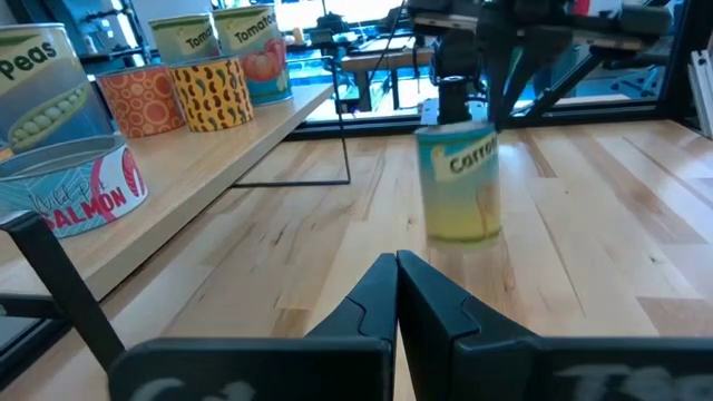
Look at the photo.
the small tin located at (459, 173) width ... 62 millimeters
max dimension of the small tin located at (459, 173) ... 107 millimeters
